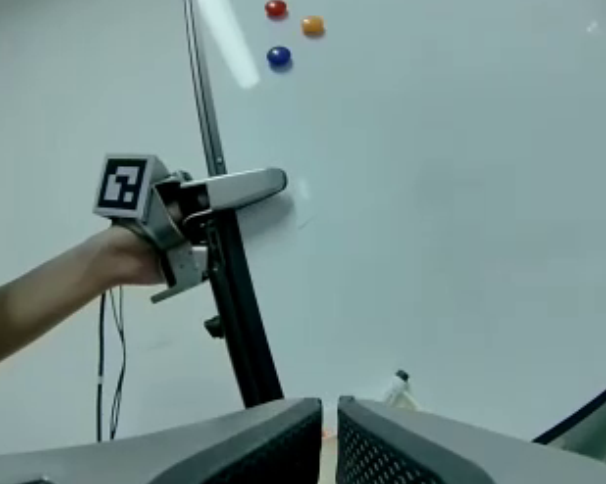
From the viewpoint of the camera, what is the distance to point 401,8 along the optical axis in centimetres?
34.9

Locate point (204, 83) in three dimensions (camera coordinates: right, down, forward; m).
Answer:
(-0.117, -0.187, 0.321)

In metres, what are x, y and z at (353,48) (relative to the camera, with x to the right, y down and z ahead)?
(0.061, -0.247, 0.333)

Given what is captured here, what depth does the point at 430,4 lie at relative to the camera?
1.161 ft

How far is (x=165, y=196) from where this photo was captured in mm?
271

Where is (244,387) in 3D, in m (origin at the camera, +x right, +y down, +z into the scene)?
(-0.058, 0.139, 0.267)

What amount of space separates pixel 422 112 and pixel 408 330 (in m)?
0.251

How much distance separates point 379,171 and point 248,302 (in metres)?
0.192

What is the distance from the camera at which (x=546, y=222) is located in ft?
0.987

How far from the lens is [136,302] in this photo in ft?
2.827

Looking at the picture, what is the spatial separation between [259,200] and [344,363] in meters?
0.181

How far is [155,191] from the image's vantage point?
0.263 meters

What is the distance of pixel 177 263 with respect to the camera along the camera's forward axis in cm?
27.8

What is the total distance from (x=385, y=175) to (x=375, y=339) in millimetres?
172

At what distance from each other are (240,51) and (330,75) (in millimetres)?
115

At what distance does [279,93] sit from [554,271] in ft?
1.293

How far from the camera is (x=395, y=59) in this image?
0.332 metres

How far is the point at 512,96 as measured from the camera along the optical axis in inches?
13.02
